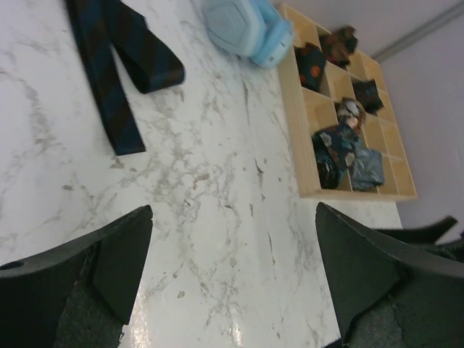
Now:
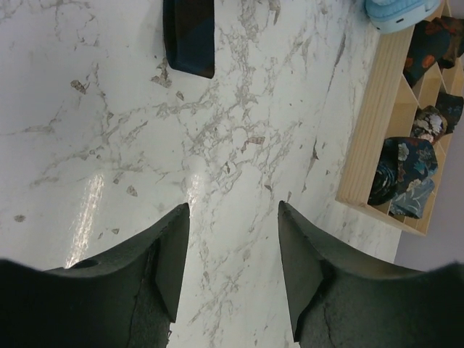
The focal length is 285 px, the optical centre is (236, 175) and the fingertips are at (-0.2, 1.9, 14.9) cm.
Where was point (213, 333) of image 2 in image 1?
[231, 333]
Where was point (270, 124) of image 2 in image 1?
[209, 163]
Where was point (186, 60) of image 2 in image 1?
[124, 147]
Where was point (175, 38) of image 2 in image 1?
[113, 138]
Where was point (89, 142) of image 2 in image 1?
[84, 217]
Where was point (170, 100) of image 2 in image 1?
[127, 174]
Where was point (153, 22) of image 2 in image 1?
[99, 136]
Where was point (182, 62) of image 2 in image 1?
[122, 149]
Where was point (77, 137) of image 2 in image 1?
[75, 216]
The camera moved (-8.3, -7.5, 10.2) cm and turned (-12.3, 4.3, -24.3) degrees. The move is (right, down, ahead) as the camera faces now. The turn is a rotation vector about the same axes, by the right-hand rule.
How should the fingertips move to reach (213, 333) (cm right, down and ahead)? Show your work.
In image 1: (231, 333)
Lens distortion: small
Without the rotation = (231, 333) rotated by (12.3, -4.3, 24.3) degrees = (164, 245)
Parallax in y = 245 − 333 = -88 px
Pixels from centre = 245 − 175 = 70 px
Depth = (focal length × move down − pixels from centre × move ahead) / parallax = (285 × (-7.5) − 70 × 10.2) / (-88) = (-2137.5 − 714) / (-88) = -2851.5 / (-88) = 32.4 cm
Right of the camera ≈ -2.6 cm
Down from the camera ≈ 18.2 cm
From the fingertips = (right, down, depth) − fingertips = (-2.6, 18.2, 32.4) − (-0.2, 1.9, 14.9) = (-2.4, 16.3, 17.5) cm
Between the fingers? no
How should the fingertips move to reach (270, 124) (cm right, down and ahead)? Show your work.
In image 1: (209, 163)
Lens distortion: small
Without the rotation = (209, 163) rotated by (12.3, -4.3, 24.3) degrees = (207, 86)
Parallax in x = 207 − 270 = -63 px
Pixels from centre = 207 − 236 = -29 px
Depth = (focal length × move right − pixels from centre × move ahead) / parallax = (285 × (-8.3) − (-29) × 10.2) / (-63) = (-2365.5 − (-295.8)) / (-63) = -2069.7 / (-63) = 32.9 cm
Right of the camera = (x − centre x) × depth / focal length = (270 − 236) × 32.9 / 285 = 3.9 cm
Down from the camera = (y − centre y) × depth / focal length = (124 − 175) × 32.9 / 285 = -5.9 cm
From the fingertips = (right, down, depth) − fingertips = (3.9, -5.9, 32.9) − (-0.2, 1.9, 14.9) = (4.1, -7.8, 18.0) cm
Between the fingers? no
